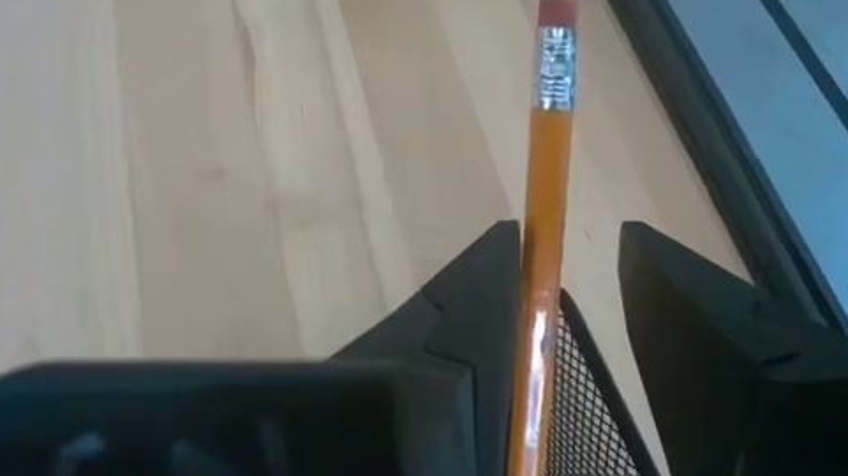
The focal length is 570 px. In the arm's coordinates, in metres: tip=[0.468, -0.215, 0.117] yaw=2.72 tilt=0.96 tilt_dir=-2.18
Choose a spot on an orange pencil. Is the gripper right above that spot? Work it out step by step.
Orange pencil: at (547, 184)
Spot straight below the gripper: (456, 392)
Error right in the image ~ -0.007 m, after correcting for the viewing angle (in raw pixels, the point is right of the landing spot)
Error up in the image ~ 0.010 m
Image right, in the arm's axes = (cos(yaw), sin(yaw)) = (cos(2.72), sin(2.72)) = (-0.912, 0.409)
Image up, in the arm's axes = (-sin(yaw), cos(yaw)) = (-0.409, -0.912)
Move = error right * image right + error up * image up = -0.007 * (-0.912, 0.409) + 0.010 * (-0.409, -0.912) = (0.002, -0.012) m
New position = tip + move = (0.468, -0.215) + (0.002, -0.012) = (0.470, -0.227) m
Length of the move = sqrt(0.002**2 + (-0.012)**2) = 0.012 m
Lined up (within 0.02 m)? 0.012 < 0.02, so yes
